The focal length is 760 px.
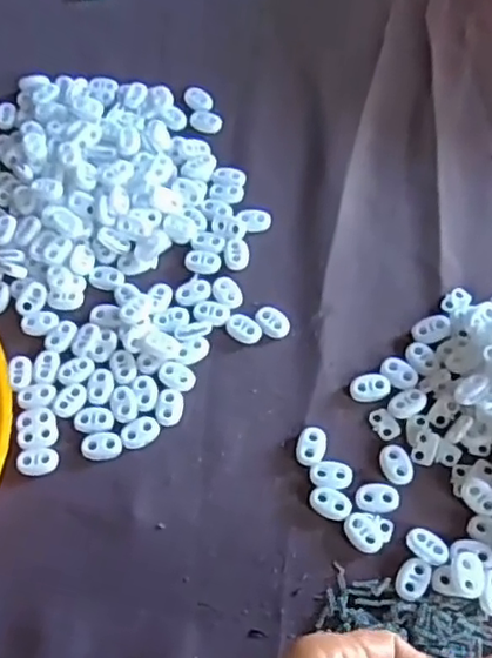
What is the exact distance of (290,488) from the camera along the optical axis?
40.7cm

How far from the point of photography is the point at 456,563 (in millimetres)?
378

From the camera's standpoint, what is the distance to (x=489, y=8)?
0.616 m

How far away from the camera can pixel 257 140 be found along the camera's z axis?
21.45 inches

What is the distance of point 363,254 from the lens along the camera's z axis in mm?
487

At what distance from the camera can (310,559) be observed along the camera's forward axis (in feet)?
1.268

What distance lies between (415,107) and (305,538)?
0.325m

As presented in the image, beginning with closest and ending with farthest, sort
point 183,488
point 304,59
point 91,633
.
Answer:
point 91,633, point 183,488, point 304,59

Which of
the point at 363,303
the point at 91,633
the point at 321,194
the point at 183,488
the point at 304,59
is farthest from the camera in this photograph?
the point at 304,59

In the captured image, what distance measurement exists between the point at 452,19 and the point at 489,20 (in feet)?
0.091

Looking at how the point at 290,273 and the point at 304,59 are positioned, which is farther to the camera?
the point at 304,59

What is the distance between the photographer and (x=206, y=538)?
39.5cm

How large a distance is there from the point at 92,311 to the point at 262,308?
105mm

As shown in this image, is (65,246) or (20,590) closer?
(20,590)

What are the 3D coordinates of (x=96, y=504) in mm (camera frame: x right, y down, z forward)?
(-82, 96, 406)

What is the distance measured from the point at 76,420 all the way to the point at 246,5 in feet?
1.240

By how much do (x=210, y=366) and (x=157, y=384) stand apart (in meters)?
0.033

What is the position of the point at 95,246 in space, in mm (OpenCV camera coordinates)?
(-96, -52, 491)

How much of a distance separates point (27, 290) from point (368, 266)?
21.3 centimetres

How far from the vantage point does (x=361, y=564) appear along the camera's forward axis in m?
0.383

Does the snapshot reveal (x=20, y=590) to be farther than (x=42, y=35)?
No

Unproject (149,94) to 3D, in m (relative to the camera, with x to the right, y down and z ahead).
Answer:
(-0.069, -0.167, 0.563)

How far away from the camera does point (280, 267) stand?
0.485 meters
